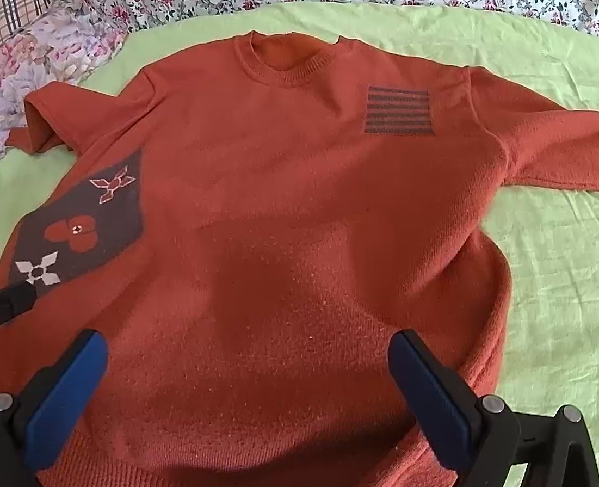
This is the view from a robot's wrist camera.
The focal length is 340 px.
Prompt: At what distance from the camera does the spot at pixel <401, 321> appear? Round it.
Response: It's roughly 18 centimeters from the lens.

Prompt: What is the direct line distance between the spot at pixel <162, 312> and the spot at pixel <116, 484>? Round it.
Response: ~12 centimeters

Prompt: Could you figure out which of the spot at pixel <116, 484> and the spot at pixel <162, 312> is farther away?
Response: The spot at pixel <162, 312> is more distant.

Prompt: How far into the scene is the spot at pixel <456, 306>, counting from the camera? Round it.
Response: Around 18 centimeters.

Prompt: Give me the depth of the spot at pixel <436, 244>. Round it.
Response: It's about 20 centimeters away.

